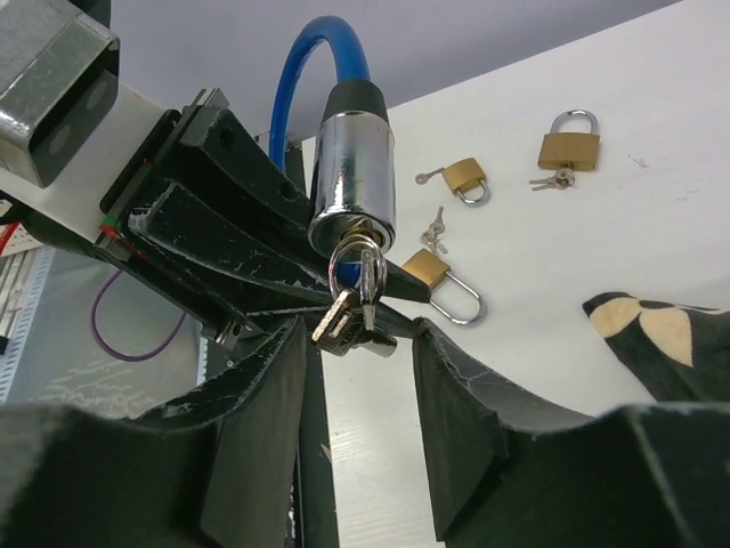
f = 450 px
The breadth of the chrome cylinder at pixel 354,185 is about 2.3cm.
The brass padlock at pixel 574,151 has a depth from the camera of 55.5cm.
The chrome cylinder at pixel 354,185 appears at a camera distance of 11.7cm.
